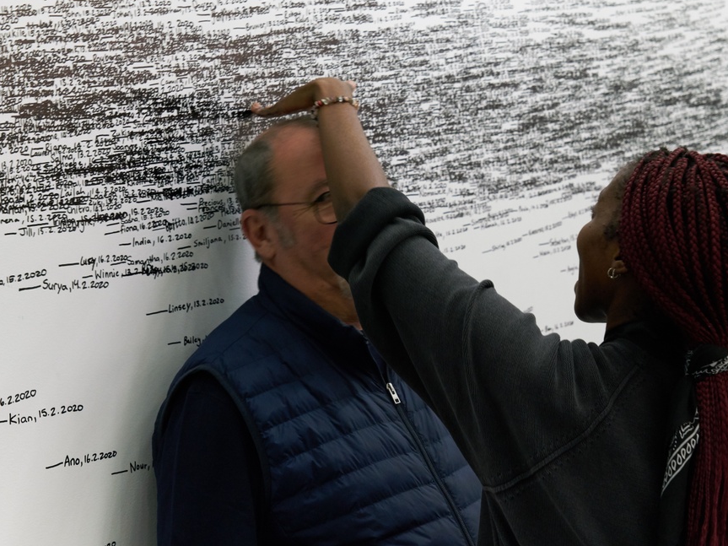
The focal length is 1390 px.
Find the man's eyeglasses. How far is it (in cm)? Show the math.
Location: (315, 207)
Endpoints: (255, 206), (336, 213)
Size in pixels = sqrt((336 - 255)^2 + (213 - 206)^2) = 81 px
Actual size ≈ 13.0 cm
Depth = focal length * actual size / size in pixels = 1390 * 13.0 / 81 = 223.1 cm
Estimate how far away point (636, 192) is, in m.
1.851
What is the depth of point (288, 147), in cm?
222.5
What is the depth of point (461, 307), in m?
1.780
